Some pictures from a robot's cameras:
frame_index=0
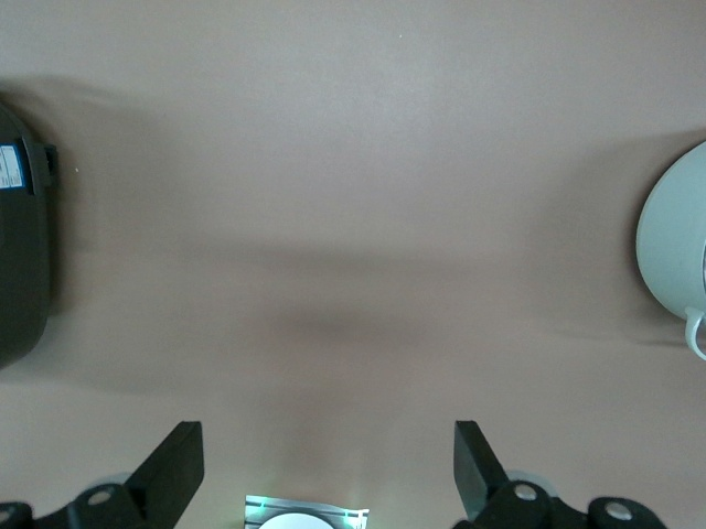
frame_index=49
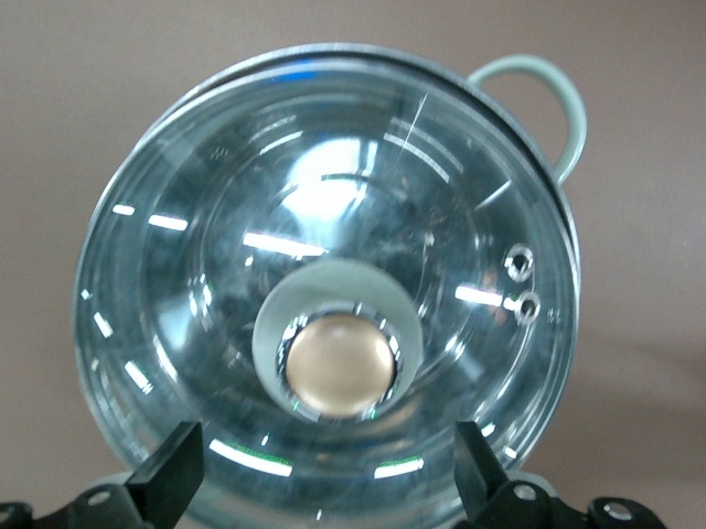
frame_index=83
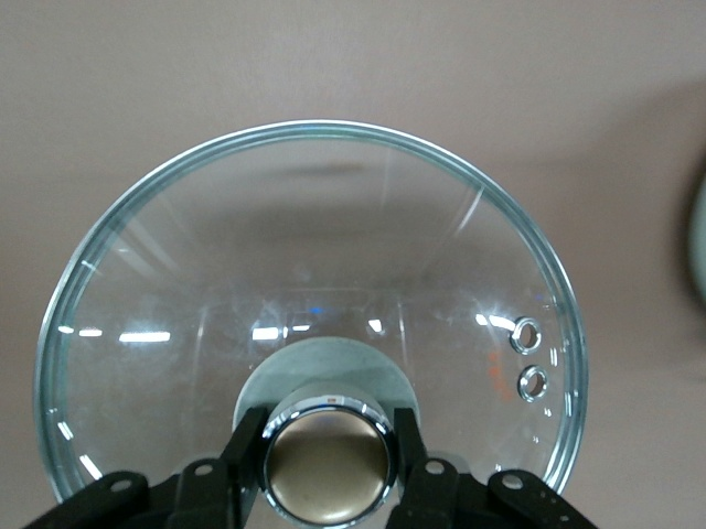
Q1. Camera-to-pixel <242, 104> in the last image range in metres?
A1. Pixel <242, 104> in the last image appears at a camera distance of 0.301 meters.

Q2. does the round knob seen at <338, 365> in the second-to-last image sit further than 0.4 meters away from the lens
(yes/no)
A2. No.

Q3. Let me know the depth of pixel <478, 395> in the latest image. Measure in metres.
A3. Seen from the camera, pixel <478, 395> in the latest image lies at a depth of 0.296 meters.

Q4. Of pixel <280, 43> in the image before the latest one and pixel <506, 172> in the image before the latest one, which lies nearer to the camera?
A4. Weighing pixel <280, 43> in the image before the latest one against pixel <506, 172> in the image before the latest one for camera distance, the nearer is pixel <506, 172> in the image before the latest one.

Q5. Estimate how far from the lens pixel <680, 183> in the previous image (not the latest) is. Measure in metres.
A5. The depth at pixel <680, 183> in the previous image (not the latest) is 0.349 meters.

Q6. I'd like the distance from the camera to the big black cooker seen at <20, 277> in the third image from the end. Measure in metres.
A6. From where the picture was taken, the big black cooker seen at <20, 277> in the third image from the end is about 0.500 meters away.

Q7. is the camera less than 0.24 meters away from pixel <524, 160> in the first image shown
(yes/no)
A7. No.

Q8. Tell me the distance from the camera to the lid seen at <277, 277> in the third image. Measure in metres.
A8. The camera is separated from the lid seen at <277, 277> in the third image by 0.303 meters.

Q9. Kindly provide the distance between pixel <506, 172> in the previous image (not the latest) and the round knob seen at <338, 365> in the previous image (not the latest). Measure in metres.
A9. A string stretched from pixel <506, 172> in the previous image (not the latest) to the round knob seen at <338, 365> in the previous image (not the latest) would measure 0.127 meters.

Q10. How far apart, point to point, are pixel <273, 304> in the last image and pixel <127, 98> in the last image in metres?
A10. Straight-line distance, pixel <273, 304> in the last image to pixel <127, 98> in the last image: 0.175 meters.

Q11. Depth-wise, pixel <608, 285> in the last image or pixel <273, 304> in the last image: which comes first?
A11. Checking pixel <608, 285> in the last image against pixel <273, 304> in the last image, the one with less depth is pixel <273, 304> in the last image.

